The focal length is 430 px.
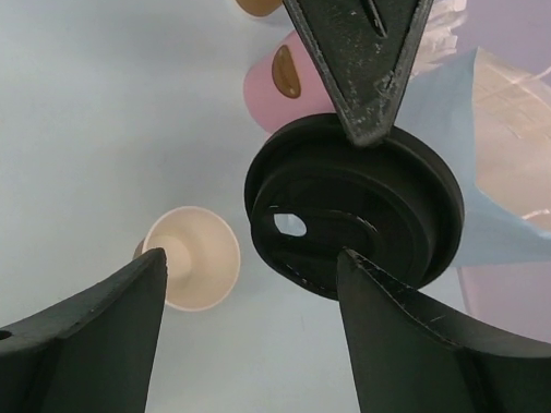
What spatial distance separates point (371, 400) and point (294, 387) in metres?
0.410

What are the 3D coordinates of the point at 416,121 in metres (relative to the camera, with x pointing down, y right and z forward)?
(-0.066, 0.110, 0.339)

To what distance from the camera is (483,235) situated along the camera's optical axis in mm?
361

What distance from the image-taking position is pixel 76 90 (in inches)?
16.31

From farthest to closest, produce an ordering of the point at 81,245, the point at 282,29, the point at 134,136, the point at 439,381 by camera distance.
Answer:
the point at 282,29 > the point at 134,136 > the point at 81,245 > the point at 439,381

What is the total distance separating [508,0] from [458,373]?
0.695m

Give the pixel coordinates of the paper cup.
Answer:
[192,260]

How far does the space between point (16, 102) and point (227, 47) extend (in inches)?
9.88

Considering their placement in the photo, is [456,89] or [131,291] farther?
[456,89]

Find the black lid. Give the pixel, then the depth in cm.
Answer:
(358,206), 16.1 cm

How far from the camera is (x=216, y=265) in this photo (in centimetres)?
40.2

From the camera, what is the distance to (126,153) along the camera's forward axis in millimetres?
431

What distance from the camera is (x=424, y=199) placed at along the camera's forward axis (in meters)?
0.155

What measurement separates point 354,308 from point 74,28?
1.421 feet

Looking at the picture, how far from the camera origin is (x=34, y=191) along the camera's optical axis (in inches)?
14.82

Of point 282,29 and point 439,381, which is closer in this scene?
point 439,381

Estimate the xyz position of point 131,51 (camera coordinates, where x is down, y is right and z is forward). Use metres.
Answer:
(-0.168, -0.156, 0.454)

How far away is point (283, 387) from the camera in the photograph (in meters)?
0.478

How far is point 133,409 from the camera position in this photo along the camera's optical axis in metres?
0.106
